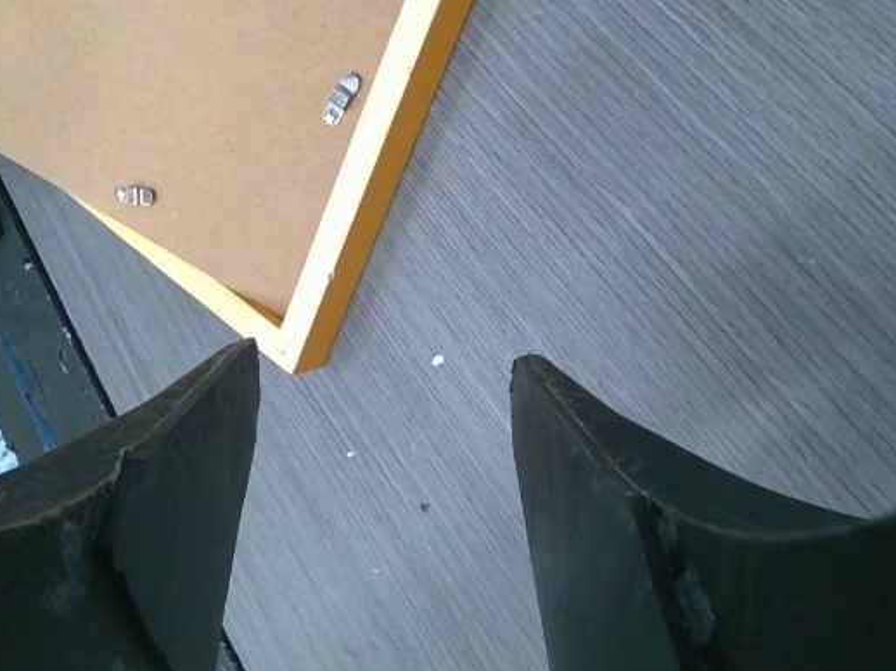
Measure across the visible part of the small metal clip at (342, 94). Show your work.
Physical size ≈ 2.3 cm
Endpoints: (326, 123), (355, 72)
Size in the image = √((355 − 326)² + (123 − 72)²) = 59 px
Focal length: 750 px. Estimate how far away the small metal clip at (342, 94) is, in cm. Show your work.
Depth = focal length × physical size ÷ size in the image = 750 × 2.3 ÷ 59 = 29.2 cm
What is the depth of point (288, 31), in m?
0.30
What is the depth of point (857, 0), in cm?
20.5
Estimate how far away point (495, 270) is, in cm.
27.4
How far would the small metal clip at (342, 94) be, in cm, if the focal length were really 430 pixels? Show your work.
Depth = focal length × physical size ÷ size in the image = 430 × 2.3 ÷ 59 = 16.8 cm
